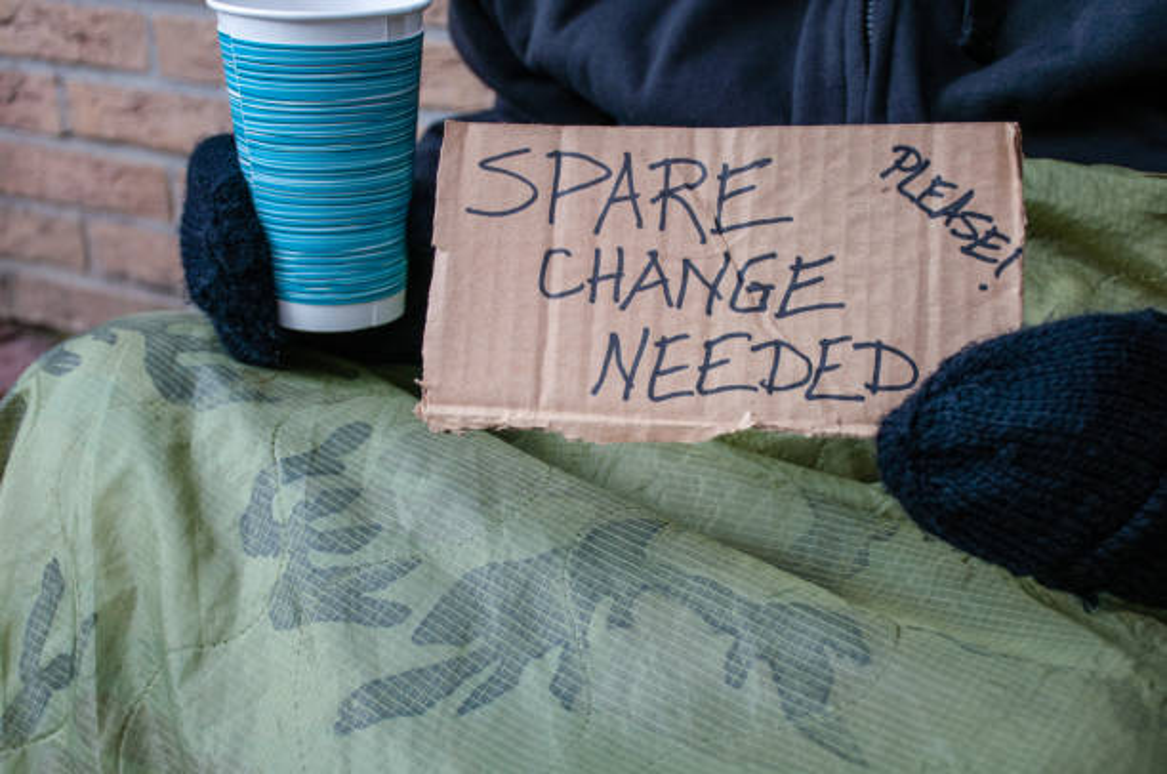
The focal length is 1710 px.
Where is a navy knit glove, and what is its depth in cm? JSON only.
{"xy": [250, 273], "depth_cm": 89.3}
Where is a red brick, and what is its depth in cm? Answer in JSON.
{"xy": [145, 115], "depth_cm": 154.3}
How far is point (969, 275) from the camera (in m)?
0.791
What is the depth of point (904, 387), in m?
0.786
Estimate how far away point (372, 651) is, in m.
0.805
